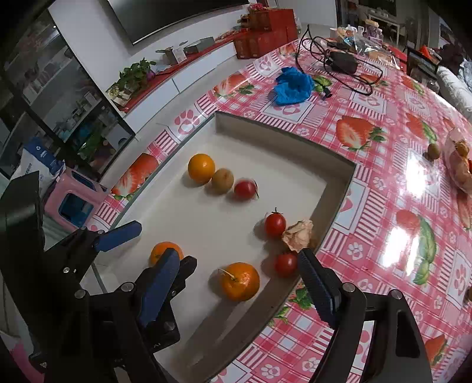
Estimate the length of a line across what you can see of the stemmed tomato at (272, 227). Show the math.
Real span ≈ 2.4 cm
Edge pixels: (266, 234), (283, 216)
Span in pixels = √((283 − 266)² + (234 − 216)²) = 25 px
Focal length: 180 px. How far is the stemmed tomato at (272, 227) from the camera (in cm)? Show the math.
Distance = focal length × real span / span in pixels = 180 × 2.4 / 25 = 17.3 cm
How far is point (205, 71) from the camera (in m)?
1.45
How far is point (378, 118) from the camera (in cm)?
21.7
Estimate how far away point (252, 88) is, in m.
0.31
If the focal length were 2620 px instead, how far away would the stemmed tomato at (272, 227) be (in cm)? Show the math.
Distance = focal length × real span / span in pixels = 2620 × 2.4 / 25 = 251.5 cm
